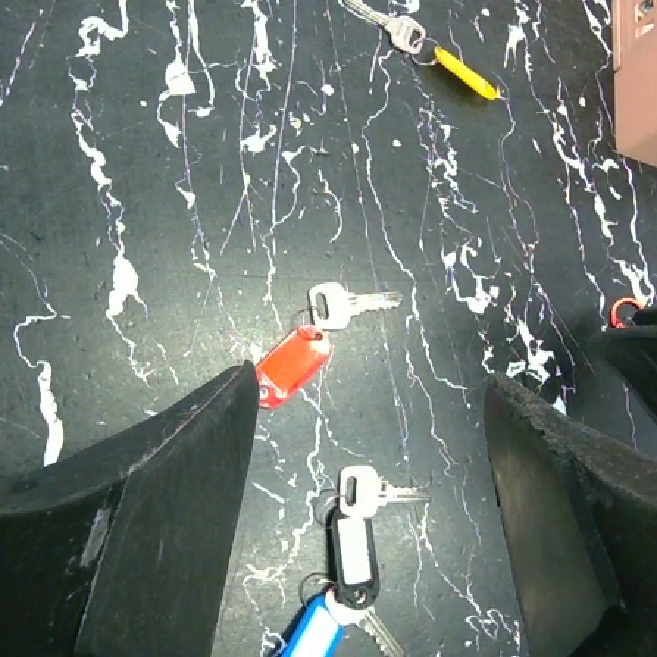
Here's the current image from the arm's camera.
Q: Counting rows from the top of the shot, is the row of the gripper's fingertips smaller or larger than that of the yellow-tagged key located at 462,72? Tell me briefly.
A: The row number is larger for the gripper's fingertips.
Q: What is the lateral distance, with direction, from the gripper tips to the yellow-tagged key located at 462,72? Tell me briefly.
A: Maybe 5.3 cm to the right.
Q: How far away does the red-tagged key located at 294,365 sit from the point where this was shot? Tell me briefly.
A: Close to 28.4 cm.
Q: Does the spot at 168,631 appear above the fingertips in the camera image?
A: No.
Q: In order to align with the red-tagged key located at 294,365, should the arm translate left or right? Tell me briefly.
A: Left, judging by the image.
